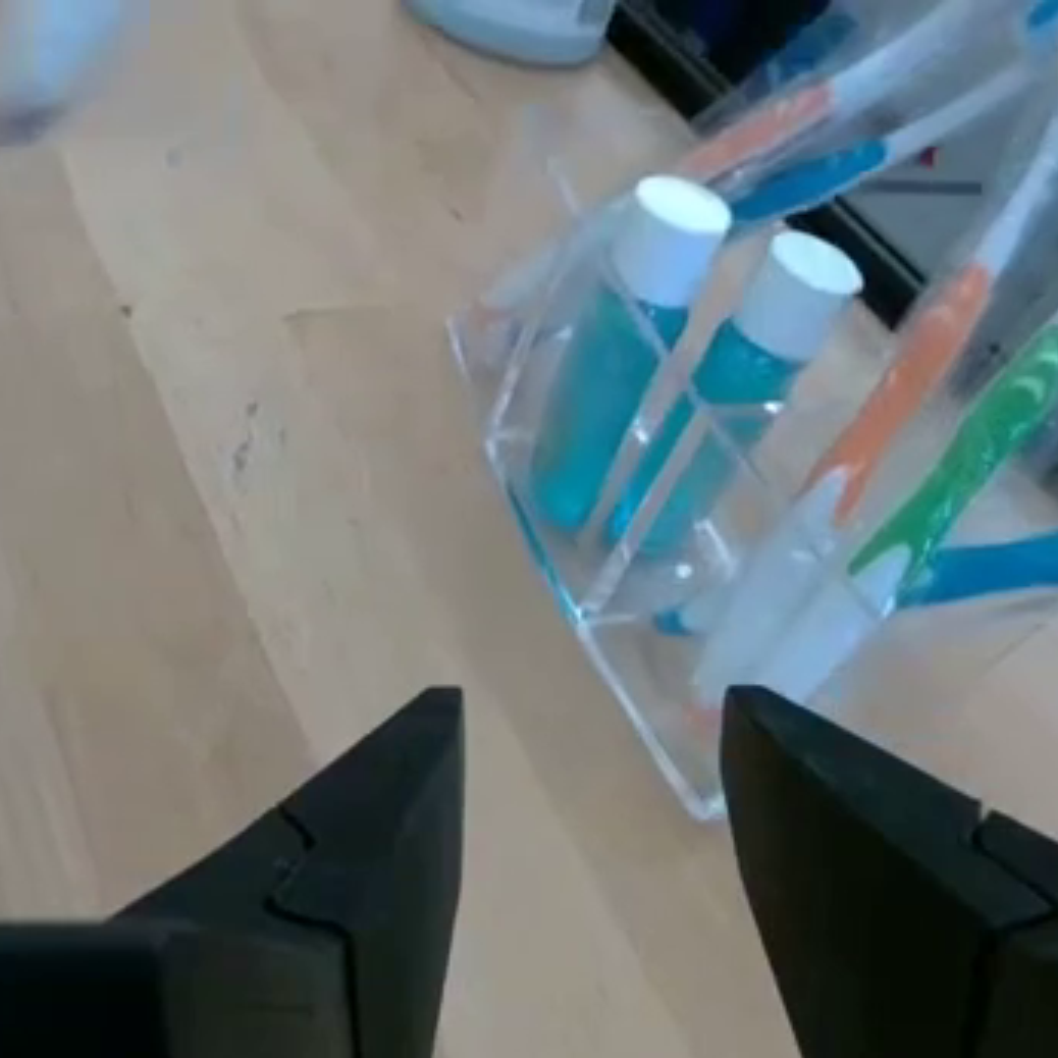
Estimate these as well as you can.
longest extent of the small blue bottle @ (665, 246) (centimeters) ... 9.4
